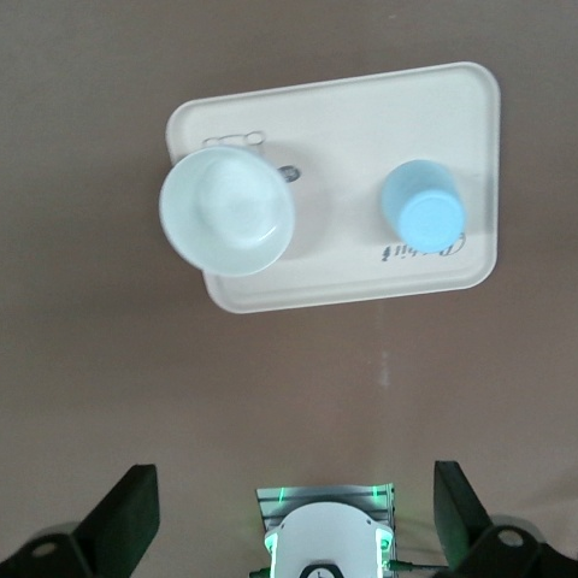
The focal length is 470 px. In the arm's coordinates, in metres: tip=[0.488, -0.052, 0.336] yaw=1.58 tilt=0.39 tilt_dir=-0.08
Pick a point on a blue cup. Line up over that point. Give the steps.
Blue cup: pixel (422, 204)
Spot straight below the gripper: (327, 201)
Gap right in the image ~ 0.079 m
Gap up in the image ~ 0.022 m
Image right, in the arm's axes = (cos(yaw), sin(yaw)) = (cos(1.58), sin(1.58)) = (-0.009, 1.000)
Image up, in the arm's axes = (-sin(yaw), cos(yaw)) = (-1.000, -0.009)
Move = gap right * image right + gap up * image up = 0.079 * (-0.009, 1.000) + 0.022 * (-1.000, -0.009) = (-0.023, 0.079) m
Target = tip + move = (0.488, -0.052) + (-0.023, 0.079) = (0.465, 0.027) m
Length of the move = sqrt((-0.023)**2 + 0.079**2) = 0.082 m
Already lined up (within 0.02 m)? 0.082 >= 0.02, so no
